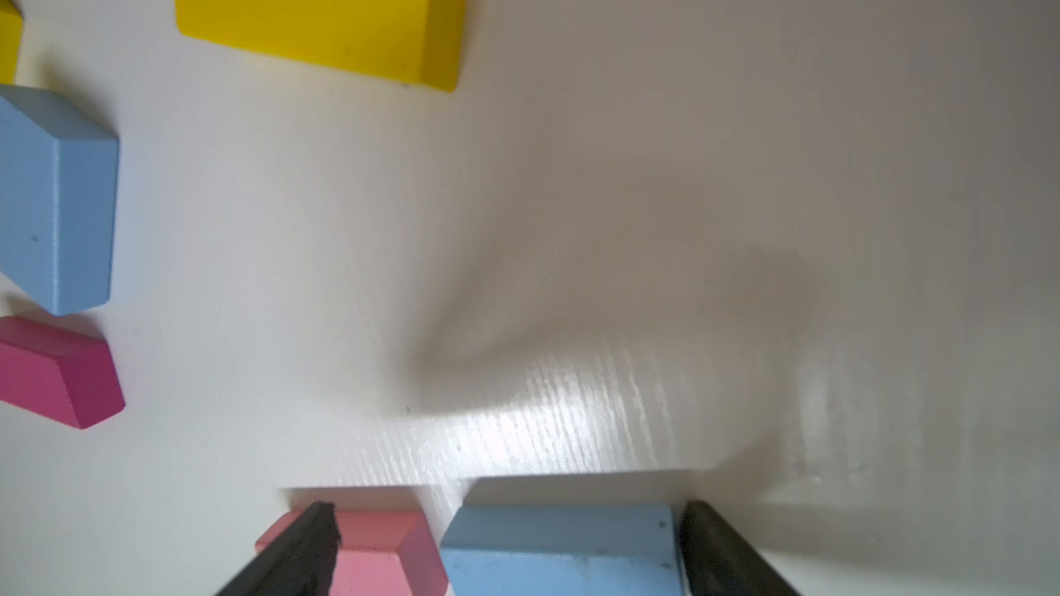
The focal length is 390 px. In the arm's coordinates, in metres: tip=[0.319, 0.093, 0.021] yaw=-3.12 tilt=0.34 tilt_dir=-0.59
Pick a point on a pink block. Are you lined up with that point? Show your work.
Pink block: pixel (387, 570)
Where the gripper would land: (513, 507)
Offset right in the image ≈ -0.034 m
Offset up in the image ≈ -0.022 m
Image right, in the arm's axes = (cos(yaw), sin(yaw)) = (cos(-3.12), sin(-3.12)) = (-1.000, -0.022)
Image up, in the arm's axes = (-sin(yaw), cos(yaw)) = (0.022, -1.000)
Move = offset right × image right + offset up × image up = -0.034 × (-1.000, -0.022) + (-0.022) × (0.022, -1.000) = (0.034, 0.023) m
New position = tip + move = (0.319, 0.093) + (0.034, 0.023) = (0.353, 0.116) m
Length of the move = √(0.034² + 0.023²) = 0.041 m
Lined up (within 0.02 m)? 0.041 ≥ 0.02, so no
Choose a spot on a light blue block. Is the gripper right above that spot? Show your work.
Light blue block: pixel (563, 574)
Where the gripper would land: (513, 507)
Offset right in the image ≈ 0.015 m
Offset up in the image ≈ -0.007 m
Image right, in the arm's axes = (cos(yaw), sin(yaw)) = (cos(-3.12), sin(-3.12)) = (-1.000, -0.022)
Image up, in the arm's axes = (-sin(yaw), cos(yaw)) = (0.022, -1.000)
Move = offset right × image right + offset up × image up = 0.015 × (-1.000, -0.022) + (-0.007) × (0.022, -1.000) = (-0.015, 0.007) m
New position = tip + move = (0.319, 0.093) + (-0.015, 0.007) = (0.304, 0.100) m
Length of the move = √((-0.015)² + 0.007²) = 0.017 m
Lined up (within 0.02 m)? 0.017 < 0.02, so yes
